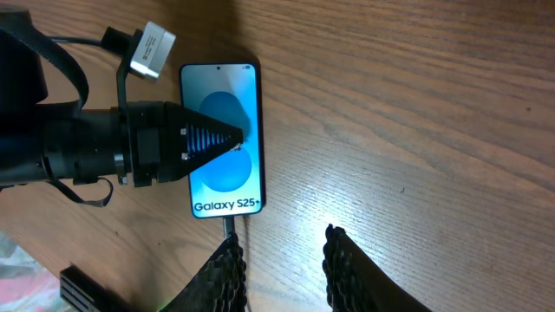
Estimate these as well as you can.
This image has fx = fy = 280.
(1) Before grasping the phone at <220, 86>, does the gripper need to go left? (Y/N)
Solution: Y
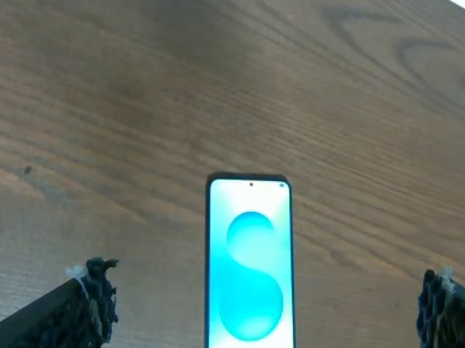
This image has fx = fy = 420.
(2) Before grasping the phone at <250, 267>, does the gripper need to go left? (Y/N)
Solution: Y
